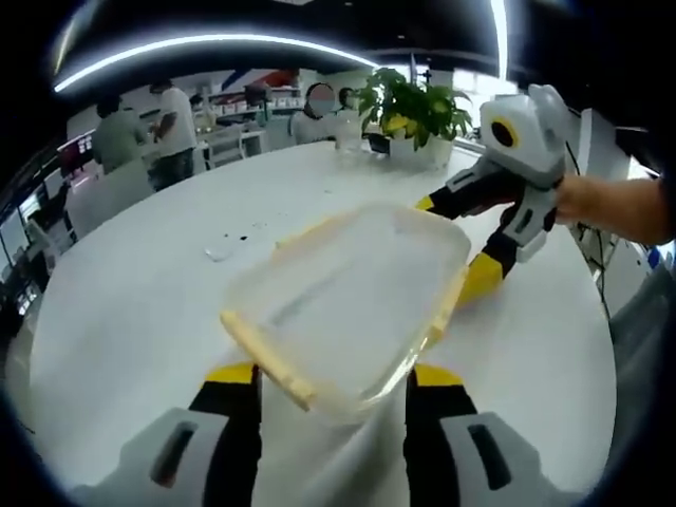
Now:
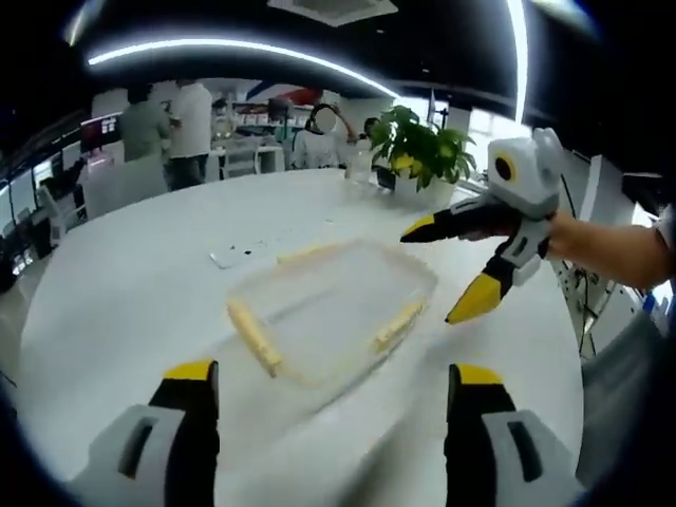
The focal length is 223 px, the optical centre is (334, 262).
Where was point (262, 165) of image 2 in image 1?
[247, 150]
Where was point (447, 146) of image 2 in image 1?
[440, 102]
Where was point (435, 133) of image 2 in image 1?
[424, 91]
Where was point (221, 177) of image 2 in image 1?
[208, 169]
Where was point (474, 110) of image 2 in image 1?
[457, 71]
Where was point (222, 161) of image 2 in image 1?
[206, 153]
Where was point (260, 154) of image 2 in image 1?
[244, 141]
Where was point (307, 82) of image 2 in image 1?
[282, 64]
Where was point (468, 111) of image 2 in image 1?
[450, 72]
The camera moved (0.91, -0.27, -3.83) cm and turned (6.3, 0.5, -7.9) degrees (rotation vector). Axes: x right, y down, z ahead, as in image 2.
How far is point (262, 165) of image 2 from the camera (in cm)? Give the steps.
Match in image 1: (247, 150)
Lens distortion: too large to triangulate
Depth: about 301.8 cm
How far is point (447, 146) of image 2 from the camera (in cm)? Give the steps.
Match in image 1: (440, 102)
Lens distortion: too large to triangulate
Depth: about 53.7 cm
